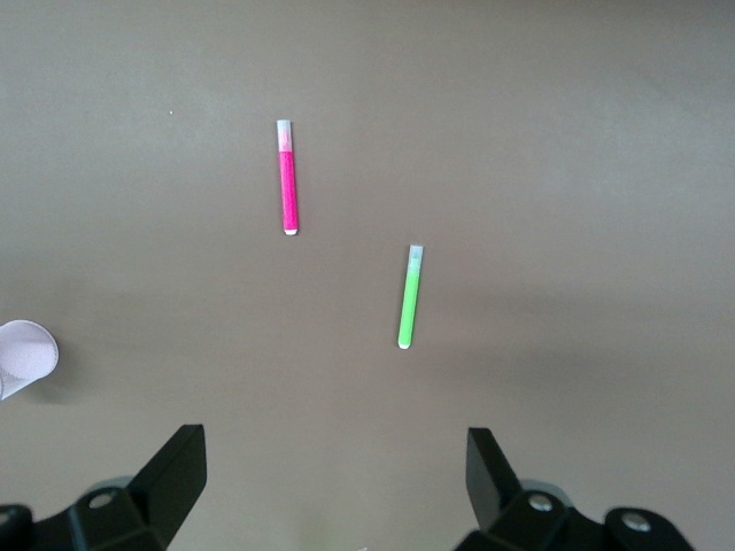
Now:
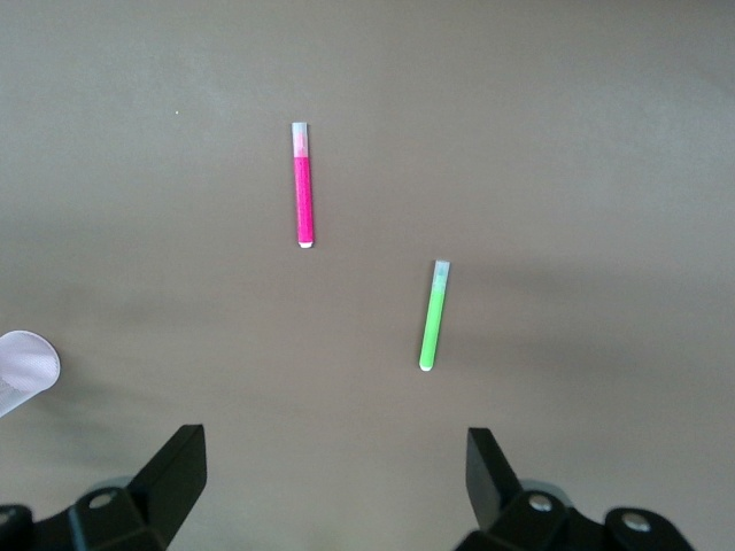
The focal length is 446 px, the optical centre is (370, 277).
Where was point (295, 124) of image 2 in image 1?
[280, 122]
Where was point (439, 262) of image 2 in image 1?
[413, 246]
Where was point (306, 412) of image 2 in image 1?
[293, 392]
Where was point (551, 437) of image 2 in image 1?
[522, 410]
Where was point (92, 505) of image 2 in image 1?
on the gripper
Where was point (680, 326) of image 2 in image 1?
[633, 302]
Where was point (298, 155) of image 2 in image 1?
[282, 150]
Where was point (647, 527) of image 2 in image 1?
on the gripper
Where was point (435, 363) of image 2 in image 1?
[413, 341]
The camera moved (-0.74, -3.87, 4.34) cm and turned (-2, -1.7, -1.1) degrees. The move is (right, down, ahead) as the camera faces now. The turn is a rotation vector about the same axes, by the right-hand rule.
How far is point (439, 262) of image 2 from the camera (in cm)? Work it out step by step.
Match in image 1: (413, 246)
Lens distortion: small
Without the rotation = (413, 246) rotated by (2, 1.7, 1.1) degrees = (427, 231)
Disparity in y = 231 - 262 = -31 px
Pixels from centre = 231 - 277 = -46 px
Depth = (focal length * move down - pixels from centre * move ahead) / disparity = (446 * (-3.87) - (-46) * 4.34) / (-31) = (-1726.02 - (-199.64)) / (-31) = -1526.38 / (-31) = 49.2 cm
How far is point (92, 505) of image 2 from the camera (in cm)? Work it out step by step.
Match in image 1: it moves with the camera, so can't triangulate
Depth: about 10.3 cm
